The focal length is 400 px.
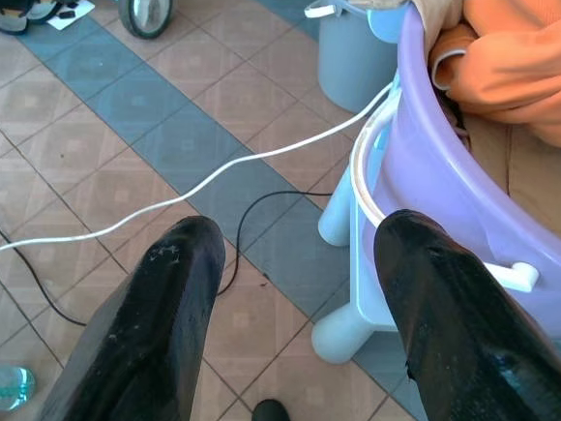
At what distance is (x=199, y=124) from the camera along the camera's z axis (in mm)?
976

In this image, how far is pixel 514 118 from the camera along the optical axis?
23.6 centimetres

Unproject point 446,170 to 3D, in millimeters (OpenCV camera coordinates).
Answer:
(90, -21, 213)

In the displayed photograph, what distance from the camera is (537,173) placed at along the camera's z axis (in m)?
0.26

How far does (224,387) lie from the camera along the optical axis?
738 millimetres

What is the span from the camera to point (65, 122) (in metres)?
0.97

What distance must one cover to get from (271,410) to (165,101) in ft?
2.50

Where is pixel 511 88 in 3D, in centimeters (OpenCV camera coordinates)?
(13.2, -7.0, 22.4)

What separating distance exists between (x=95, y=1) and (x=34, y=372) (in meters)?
1.01

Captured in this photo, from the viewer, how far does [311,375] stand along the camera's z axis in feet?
2.46

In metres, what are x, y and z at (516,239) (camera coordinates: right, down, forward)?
(0.114, 0.014, 0.189)

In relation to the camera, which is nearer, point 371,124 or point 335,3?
point 371,124

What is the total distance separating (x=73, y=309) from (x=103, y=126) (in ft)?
1.47

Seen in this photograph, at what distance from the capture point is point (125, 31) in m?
1.09

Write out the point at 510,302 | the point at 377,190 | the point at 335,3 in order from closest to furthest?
1. the point at 510,302
2. the point at 377,190
3. the point at 335,3

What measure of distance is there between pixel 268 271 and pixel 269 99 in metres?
0.45

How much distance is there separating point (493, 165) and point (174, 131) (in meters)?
0.83

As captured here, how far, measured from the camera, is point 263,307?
80.3 cm

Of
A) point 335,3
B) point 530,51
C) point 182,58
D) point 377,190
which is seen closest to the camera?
point 530,51

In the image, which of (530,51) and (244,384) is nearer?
(530,51)

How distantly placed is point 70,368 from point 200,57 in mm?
1108

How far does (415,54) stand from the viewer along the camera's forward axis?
0.778 ft

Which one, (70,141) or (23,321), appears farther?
(70,141)
